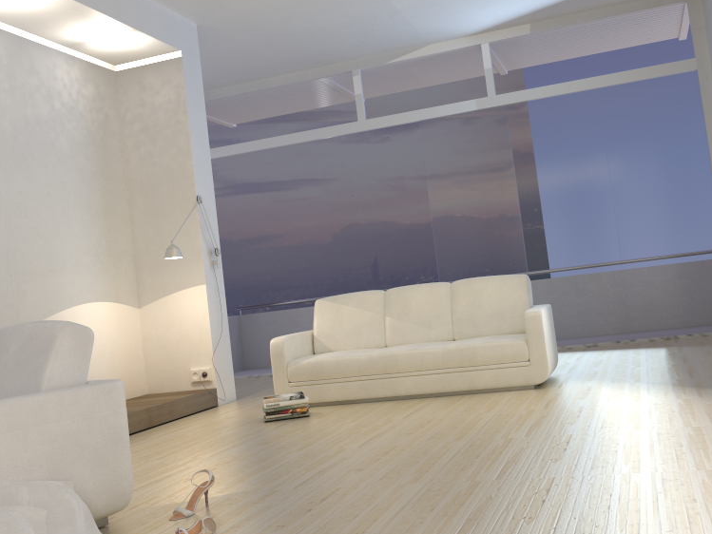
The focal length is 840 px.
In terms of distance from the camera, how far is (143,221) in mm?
7769

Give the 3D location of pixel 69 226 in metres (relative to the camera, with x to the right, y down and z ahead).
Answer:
(-2.36, -0.33, 6.97)

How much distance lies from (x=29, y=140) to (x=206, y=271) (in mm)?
1879

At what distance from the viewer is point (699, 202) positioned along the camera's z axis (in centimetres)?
865

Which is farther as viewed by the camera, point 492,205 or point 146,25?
point 492,205

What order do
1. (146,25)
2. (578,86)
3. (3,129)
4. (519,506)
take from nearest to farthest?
(519,506) < (3,129) < (146,25) < (578,86)

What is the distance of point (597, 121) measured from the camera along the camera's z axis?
8.98 meters

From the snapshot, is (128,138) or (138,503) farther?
(128,138)

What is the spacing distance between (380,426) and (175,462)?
125 centimetres

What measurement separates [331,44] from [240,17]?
4.63 feet

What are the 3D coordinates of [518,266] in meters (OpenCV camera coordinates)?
(1.79, -0.01, 9.25)

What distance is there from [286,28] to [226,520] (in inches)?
241

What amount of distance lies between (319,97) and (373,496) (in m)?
8.28

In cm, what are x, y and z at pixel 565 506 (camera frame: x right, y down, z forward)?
(72, 82, 291)

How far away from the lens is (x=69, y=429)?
3.24 m

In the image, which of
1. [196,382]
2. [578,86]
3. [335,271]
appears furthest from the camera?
[335,271]

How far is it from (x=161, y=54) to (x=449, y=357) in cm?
388

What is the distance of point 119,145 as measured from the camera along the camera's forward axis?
25.5ft

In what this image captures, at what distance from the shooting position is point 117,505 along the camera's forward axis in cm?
339

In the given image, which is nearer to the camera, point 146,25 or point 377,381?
point 377,381

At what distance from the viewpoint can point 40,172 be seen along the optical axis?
6.70 meters

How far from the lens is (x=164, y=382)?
769 centimetres

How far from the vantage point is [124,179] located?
307 inches
